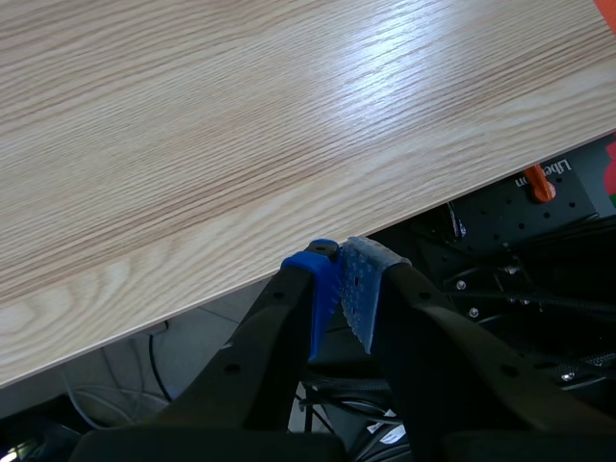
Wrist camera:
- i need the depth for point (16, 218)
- 19.0 cm
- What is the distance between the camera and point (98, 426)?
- 73.9 cm
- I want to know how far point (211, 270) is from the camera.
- 18.4 cm
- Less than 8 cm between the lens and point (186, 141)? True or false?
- false
